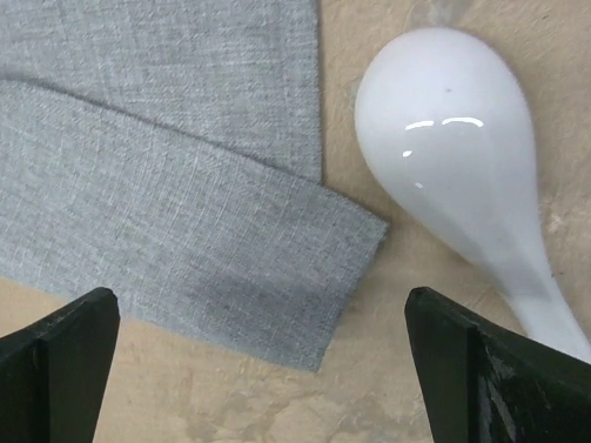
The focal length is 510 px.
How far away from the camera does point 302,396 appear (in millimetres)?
203

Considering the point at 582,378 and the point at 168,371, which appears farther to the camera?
the point at 168,371

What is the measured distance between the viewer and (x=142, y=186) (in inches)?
7.13

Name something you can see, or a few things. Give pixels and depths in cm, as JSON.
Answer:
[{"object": "white spoon", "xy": [452, 142], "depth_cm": 13.6}]

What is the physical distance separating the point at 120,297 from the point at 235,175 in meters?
0.075

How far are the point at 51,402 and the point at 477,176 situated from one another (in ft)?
0.378

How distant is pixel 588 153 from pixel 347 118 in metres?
0.067

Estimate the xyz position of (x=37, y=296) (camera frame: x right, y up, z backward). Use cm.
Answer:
(-11.5, -3.3, -22.0)

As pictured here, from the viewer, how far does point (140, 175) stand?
180 mm

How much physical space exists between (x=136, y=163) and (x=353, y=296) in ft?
0.293

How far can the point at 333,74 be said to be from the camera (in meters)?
0.153

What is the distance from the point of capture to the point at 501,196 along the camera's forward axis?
0.139 metres

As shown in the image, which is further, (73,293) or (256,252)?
(73,293)

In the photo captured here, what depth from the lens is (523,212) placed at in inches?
5.60

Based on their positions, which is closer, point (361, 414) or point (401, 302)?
point (401, 302)

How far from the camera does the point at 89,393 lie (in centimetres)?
12.0

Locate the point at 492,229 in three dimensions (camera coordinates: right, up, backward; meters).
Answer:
(0.055, -0.002, -0.145)

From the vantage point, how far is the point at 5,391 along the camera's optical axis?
82mm
